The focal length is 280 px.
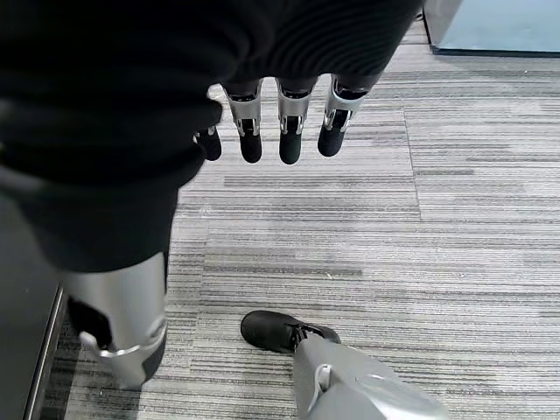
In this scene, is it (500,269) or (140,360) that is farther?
(500,269)

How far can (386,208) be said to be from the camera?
1.992 ft

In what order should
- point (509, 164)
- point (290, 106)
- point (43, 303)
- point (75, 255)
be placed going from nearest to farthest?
point (75, 255), point (290, 106), point (43, 303), point (509, 164)

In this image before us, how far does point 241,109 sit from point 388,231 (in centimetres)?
52.3

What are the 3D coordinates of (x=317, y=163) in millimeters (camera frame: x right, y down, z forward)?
(122, -144, 662)

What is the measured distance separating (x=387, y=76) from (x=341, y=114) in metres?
0.717

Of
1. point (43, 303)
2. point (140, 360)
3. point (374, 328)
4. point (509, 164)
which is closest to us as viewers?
point (140, 360)

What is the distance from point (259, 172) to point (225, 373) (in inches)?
17.22

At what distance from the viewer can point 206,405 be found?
0.520 m

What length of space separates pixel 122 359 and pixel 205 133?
118 mm

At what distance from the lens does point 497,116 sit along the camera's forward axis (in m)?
0.651

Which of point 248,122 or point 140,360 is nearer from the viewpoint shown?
point 140,360

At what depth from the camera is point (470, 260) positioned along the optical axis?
1.822 ft

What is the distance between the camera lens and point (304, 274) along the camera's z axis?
0.579 m

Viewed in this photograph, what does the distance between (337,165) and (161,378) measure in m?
0.586

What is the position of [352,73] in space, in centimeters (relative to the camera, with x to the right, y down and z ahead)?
(2.6, -4.6, 8.5)

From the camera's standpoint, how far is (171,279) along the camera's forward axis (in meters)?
0.602

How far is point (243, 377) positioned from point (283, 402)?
0.274 feet

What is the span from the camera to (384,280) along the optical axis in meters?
0.559

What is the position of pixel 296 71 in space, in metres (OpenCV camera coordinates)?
(0.009, -0.046, 0.084)

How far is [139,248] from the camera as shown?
0.223ft

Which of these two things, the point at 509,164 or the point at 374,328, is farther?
the point at 509,164

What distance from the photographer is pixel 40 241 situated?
6.2 cm
